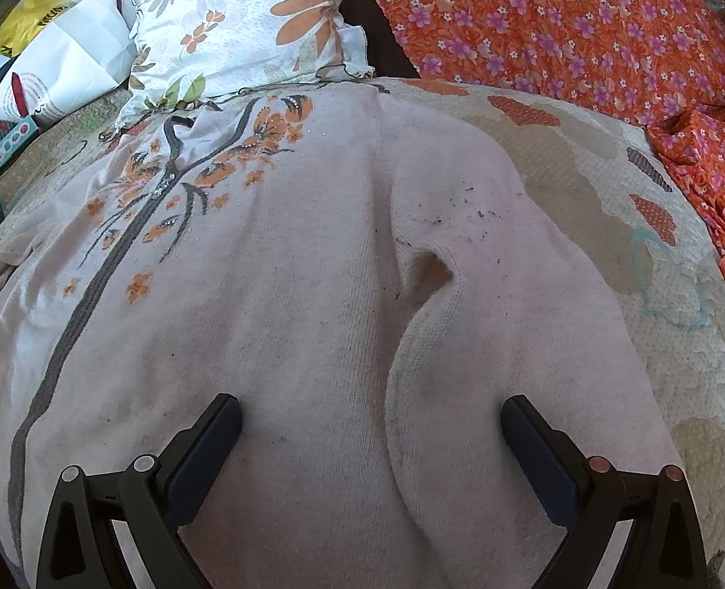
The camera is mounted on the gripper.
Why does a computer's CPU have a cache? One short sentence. It keeps frequently used data close to the CPU so it can be read faster than from main memory.
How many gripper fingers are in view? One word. Two
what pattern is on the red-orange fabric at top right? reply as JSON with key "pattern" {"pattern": "floral"}
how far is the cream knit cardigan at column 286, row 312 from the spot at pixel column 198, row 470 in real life 0.068 meters.
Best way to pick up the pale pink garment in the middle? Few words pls Pinch the raised fold, lift gently
